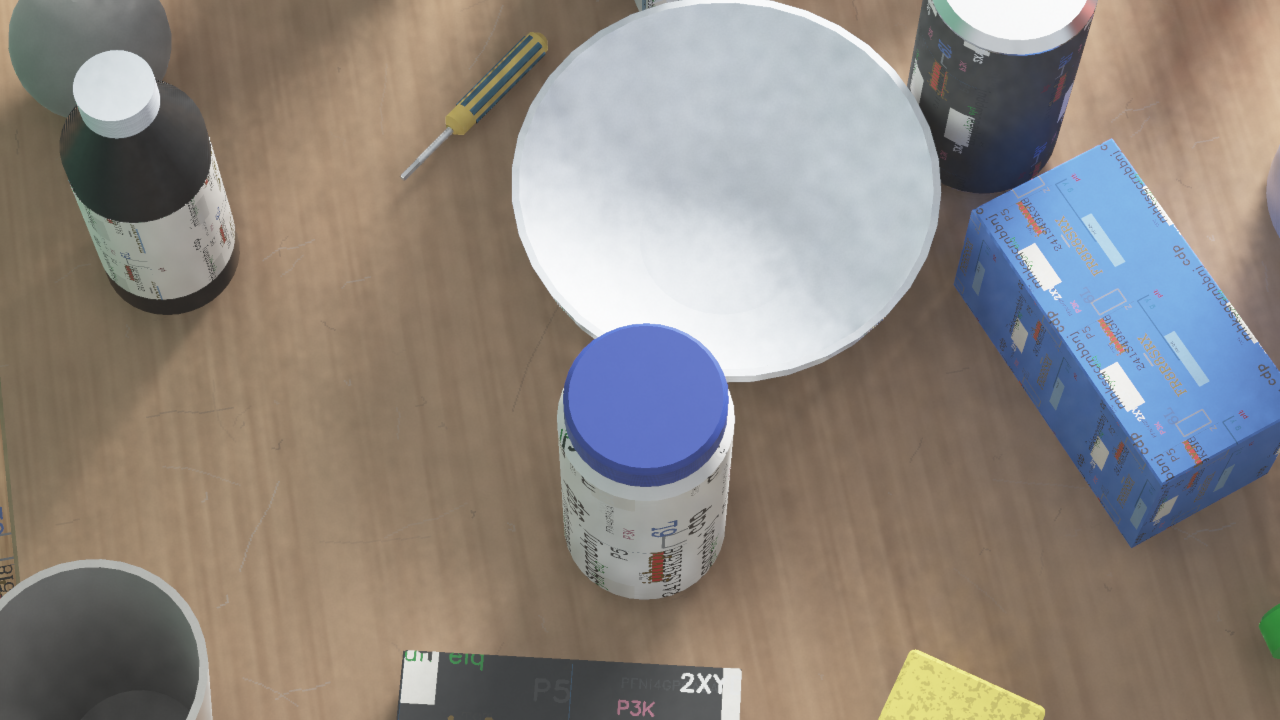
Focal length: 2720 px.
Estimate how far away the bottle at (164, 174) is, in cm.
103.9
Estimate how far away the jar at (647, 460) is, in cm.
97.0
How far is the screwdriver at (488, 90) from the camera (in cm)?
119.1
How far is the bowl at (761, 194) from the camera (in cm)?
109.1
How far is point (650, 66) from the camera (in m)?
1.129
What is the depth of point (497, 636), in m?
1.060
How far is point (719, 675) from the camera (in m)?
1.019
